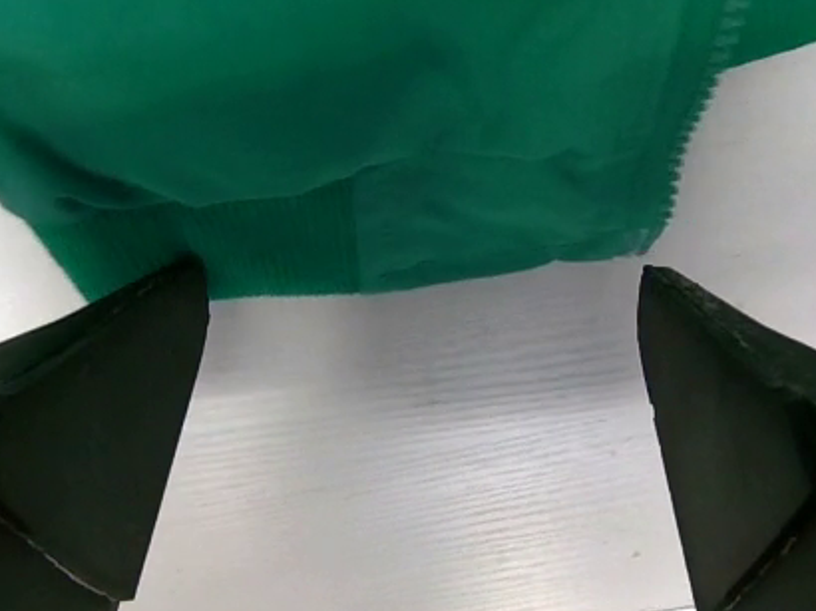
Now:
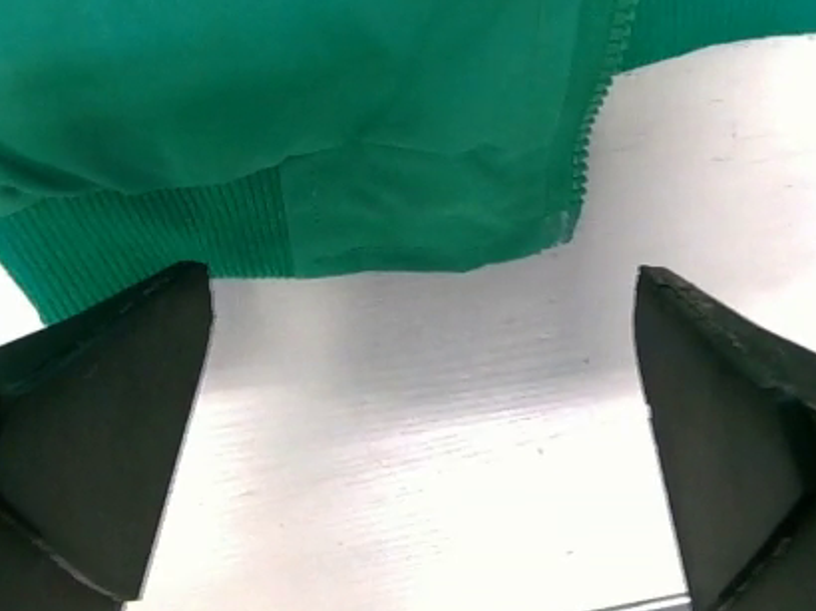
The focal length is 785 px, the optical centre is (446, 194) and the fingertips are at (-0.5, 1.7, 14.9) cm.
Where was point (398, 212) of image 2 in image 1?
[472, 222]
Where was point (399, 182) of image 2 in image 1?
[476, 191]
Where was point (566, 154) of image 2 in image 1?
[660, 159]
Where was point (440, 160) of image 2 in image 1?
[523, 166]
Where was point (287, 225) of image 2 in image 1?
[356, 239]
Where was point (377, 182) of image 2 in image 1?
[452, 191]
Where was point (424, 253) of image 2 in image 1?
[496, 264]
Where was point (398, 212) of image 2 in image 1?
[472, 222]
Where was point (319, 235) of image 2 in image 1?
[387, 249]
